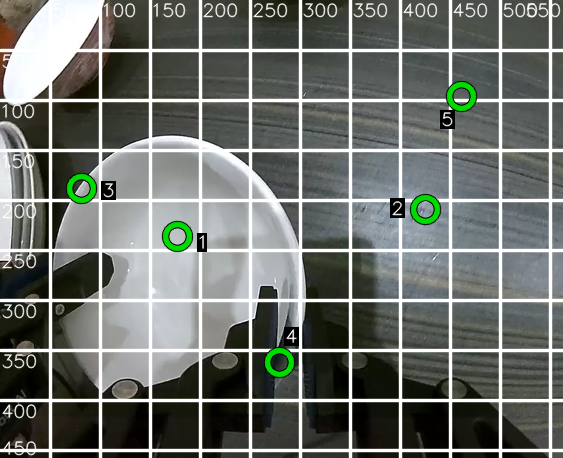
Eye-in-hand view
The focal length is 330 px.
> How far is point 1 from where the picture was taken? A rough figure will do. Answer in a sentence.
The distance from the camera to point 1 is 5 in.
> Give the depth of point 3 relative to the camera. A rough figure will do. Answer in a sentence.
The distance between the lens and point 3 is 4 in.
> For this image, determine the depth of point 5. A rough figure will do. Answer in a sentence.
In this image, the depth of point 5 is roughly 6 in.
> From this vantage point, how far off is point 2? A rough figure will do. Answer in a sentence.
The camera sees point 2 at a depth of 6 in.
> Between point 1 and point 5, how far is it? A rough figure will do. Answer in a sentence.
Between point 5 and point 1, the distance is 6 in.
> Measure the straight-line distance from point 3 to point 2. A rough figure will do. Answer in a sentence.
The distance separating point 3 and point 2 is roughly 6 in.
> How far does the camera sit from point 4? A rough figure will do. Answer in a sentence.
From the viewpoint of this photo, point 4 is 4 in away.
